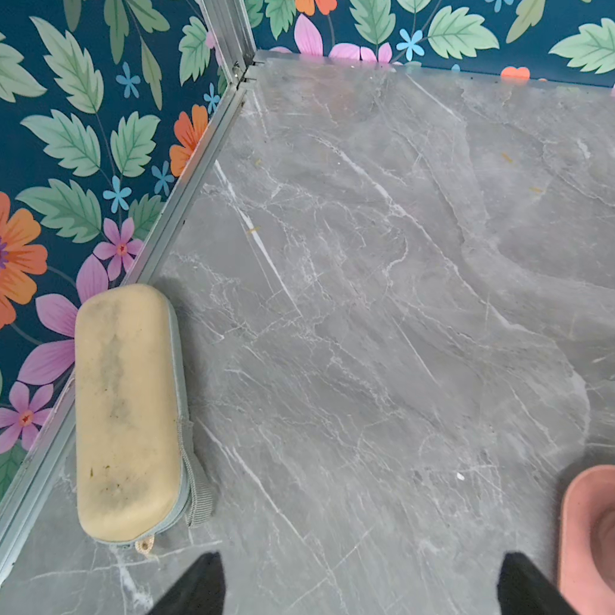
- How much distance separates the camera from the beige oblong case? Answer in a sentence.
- The camera sees the beige oblong case at a depth of 10.3 in.
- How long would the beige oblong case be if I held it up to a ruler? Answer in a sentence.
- The estimated length of the beige oblong case is 6.8 in.
